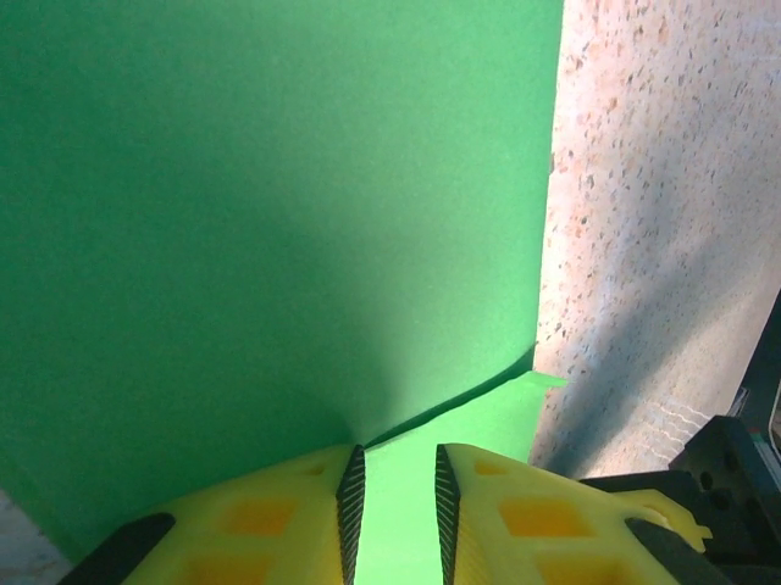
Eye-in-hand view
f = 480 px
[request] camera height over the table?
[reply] approximately 5.7 cm
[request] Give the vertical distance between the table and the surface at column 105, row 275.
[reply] approximately 0.0 cm
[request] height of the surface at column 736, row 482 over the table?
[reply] approximately 5.0 cm
